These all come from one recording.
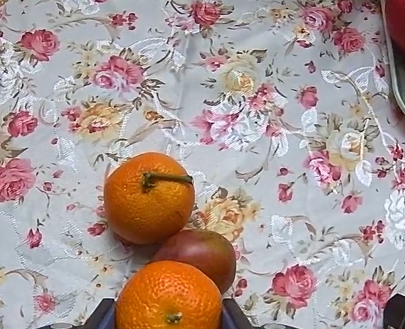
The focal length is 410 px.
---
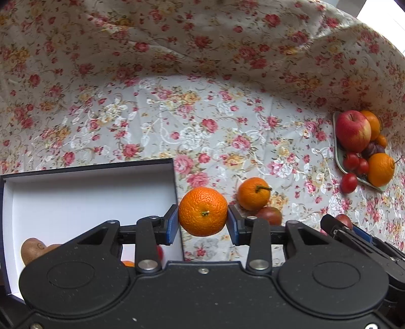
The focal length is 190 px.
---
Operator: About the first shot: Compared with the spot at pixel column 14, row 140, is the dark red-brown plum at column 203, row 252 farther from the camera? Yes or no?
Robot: no
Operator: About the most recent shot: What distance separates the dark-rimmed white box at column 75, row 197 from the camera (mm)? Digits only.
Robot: 220
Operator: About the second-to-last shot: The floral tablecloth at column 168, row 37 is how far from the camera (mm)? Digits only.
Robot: 243
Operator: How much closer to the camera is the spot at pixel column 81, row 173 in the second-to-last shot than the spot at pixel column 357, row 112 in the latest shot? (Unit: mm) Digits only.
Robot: 45
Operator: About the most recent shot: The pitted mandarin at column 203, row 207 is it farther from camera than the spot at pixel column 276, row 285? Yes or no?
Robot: yes
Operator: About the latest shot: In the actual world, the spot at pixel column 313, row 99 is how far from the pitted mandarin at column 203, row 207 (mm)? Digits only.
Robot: 322
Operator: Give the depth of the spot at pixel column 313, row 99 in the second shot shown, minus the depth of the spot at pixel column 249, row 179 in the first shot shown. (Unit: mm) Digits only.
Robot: 92
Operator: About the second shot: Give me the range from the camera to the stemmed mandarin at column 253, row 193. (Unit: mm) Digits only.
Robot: 220
